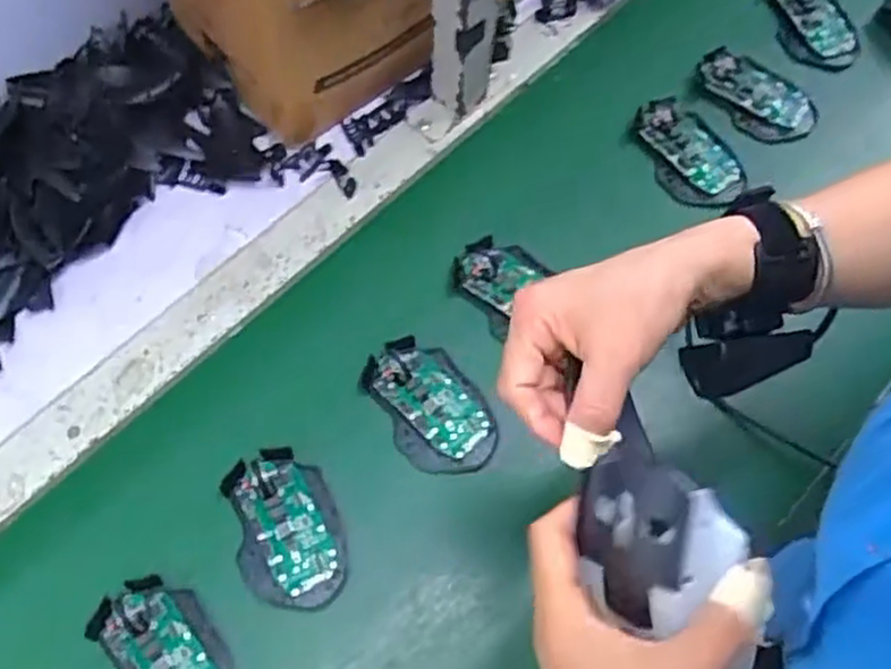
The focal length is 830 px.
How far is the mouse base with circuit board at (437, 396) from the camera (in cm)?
62.8
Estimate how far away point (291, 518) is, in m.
0.584
